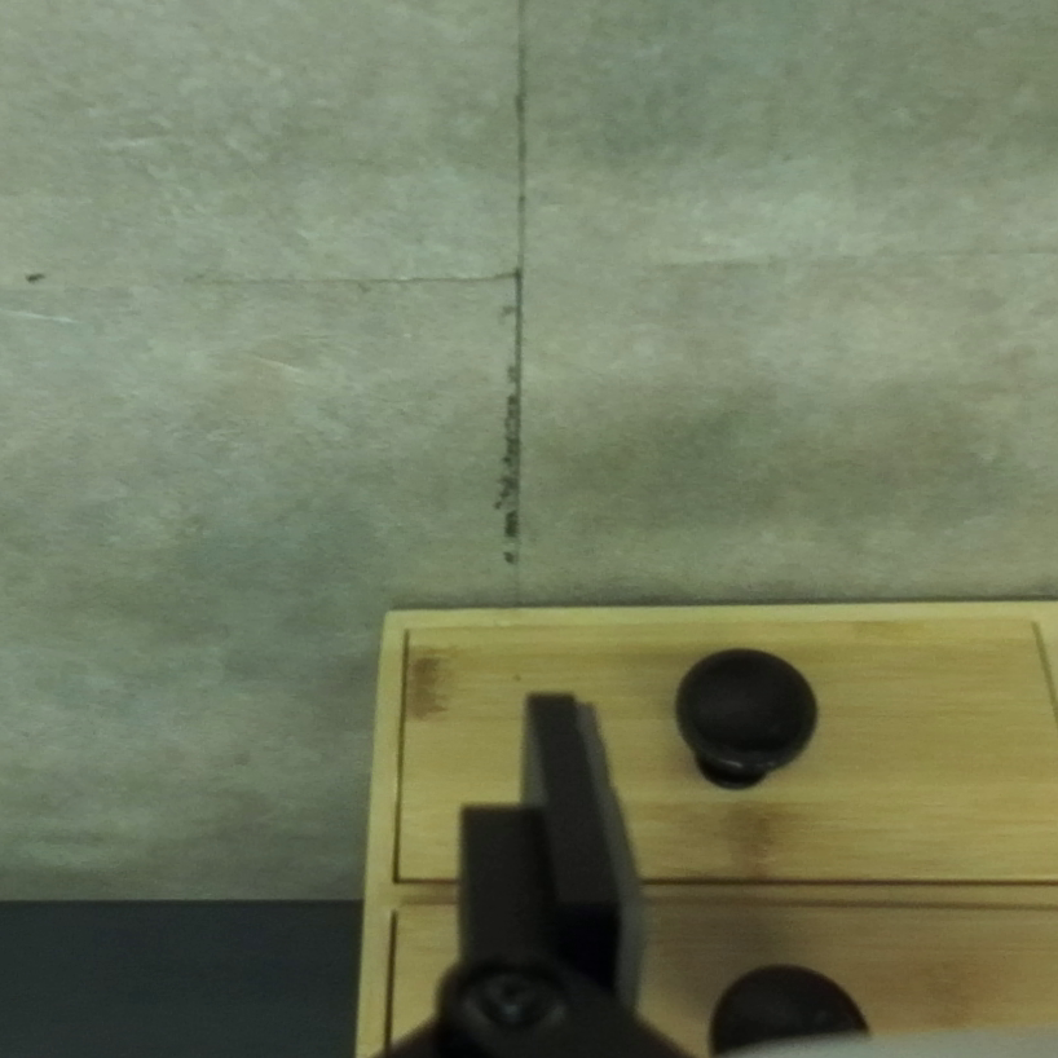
The round black knob at 740,696 measures 0.031 metres across.
distance from the dark knob at 784,1001 to the top drawer at 921,797 is roughly 0.072 metres
